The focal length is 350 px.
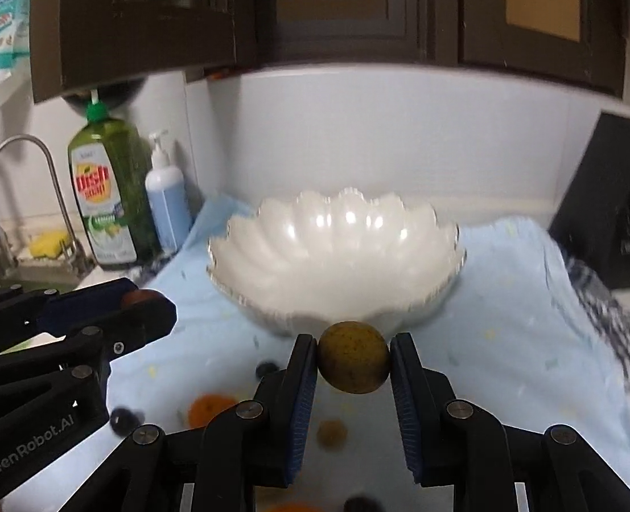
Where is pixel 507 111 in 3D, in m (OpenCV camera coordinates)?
(0.279, -0.214, 0.427)

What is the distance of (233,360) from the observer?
32.2 cm

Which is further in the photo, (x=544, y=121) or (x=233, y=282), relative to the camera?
(x=544, y=121)

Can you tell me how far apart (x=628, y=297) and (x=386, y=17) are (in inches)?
23.24

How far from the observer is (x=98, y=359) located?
0.10 metres

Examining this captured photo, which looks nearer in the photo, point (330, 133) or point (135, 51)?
point (135, 51)

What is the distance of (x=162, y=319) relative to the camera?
0.473 ft

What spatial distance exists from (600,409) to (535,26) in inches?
22.35

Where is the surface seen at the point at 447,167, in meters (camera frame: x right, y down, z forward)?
(0.196, -0.132, 0.484)

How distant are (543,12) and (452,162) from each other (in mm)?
334

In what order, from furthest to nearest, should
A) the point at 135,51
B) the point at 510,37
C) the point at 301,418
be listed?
the point at 510,37, the point at 135,51, the point at 301,418

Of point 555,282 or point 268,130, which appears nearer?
point 555,282

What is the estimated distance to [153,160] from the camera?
45.3cm

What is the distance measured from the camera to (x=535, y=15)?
39.3cm

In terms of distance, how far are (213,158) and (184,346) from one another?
29.3 cm

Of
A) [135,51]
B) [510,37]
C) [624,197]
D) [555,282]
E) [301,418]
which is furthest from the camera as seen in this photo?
[510,37]

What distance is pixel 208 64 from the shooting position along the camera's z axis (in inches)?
14.24

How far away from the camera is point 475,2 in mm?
397

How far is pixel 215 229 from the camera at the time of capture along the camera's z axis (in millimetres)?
521

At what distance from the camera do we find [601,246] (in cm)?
34.4

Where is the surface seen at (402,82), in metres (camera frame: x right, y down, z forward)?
(0.114, -0.238, 0.427)

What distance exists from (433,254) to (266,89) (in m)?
0.32

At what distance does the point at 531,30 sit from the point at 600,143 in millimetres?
243
